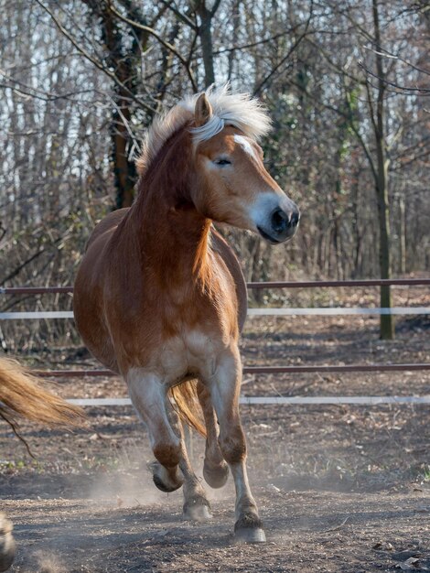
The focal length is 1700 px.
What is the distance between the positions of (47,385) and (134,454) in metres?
5.75

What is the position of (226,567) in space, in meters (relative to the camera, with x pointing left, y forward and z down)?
(-0.05, 7.95, 1.32)

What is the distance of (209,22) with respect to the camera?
17640 mm

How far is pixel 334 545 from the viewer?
27.6 ft

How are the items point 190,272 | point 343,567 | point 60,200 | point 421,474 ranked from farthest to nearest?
point 60,200 > point 421,474 > point 190,272 > point 343,567

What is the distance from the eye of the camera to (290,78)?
28471 mm

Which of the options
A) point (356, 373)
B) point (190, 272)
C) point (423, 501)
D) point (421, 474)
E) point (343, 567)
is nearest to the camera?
point (343, 567)

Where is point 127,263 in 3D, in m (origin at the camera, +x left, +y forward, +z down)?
(0.49, 9.53, -0.13)

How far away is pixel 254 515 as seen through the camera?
8967 mm

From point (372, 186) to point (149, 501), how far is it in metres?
32.4

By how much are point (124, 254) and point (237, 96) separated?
1176mm

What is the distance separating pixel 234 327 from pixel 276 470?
4.43m

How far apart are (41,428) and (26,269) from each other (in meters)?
9.36

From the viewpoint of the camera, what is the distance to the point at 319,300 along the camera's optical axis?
35.3 meters

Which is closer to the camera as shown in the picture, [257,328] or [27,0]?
[27,0]

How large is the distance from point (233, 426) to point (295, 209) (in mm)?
1580

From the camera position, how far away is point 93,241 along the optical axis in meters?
12.9

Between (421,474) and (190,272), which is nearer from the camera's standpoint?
(190,272)

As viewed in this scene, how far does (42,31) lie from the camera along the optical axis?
1299 inches

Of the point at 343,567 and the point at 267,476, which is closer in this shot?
the point at 343,567

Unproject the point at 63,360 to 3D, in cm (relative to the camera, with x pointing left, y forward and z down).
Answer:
(216, 2423, 105)

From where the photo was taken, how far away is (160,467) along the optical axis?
9698 millimetres

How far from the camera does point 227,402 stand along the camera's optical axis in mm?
9090
